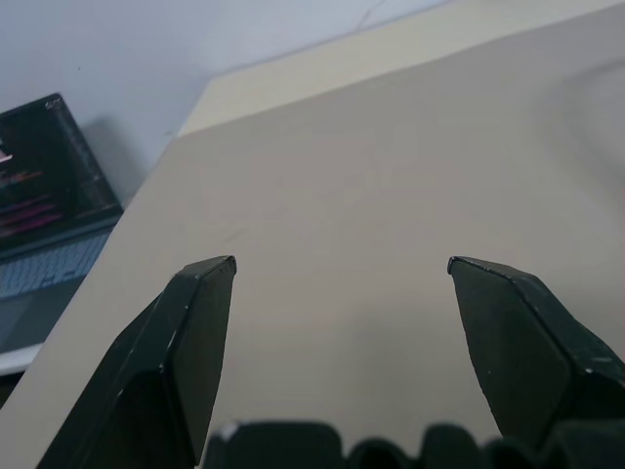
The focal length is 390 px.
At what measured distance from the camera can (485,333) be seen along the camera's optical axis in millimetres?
84

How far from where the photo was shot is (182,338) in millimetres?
64

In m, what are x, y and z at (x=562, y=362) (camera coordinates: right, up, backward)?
(0.040, -0.021, -0.061)

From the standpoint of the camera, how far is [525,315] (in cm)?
7.0

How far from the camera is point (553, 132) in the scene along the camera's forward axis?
0.241 meters

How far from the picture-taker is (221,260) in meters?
0.095

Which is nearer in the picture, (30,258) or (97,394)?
(97,394)

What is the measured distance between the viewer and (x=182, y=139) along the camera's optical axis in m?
0.484

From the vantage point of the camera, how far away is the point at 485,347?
84 millimetres

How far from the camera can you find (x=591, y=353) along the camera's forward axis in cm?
6.1

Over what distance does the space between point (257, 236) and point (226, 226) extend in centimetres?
3.6

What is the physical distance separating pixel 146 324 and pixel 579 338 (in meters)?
0.073

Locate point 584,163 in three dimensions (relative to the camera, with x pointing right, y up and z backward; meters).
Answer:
(0.150, 0.040, -0.212)

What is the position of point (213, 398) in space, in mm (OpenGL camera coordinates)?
(-21, -34, -79)

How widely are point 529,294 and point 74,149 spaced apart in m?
0.748

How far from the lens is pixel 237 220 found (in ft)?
0.913

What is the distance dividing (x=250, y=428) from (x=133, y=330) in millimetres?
28

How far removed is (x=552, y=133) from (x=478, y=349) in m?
0.210
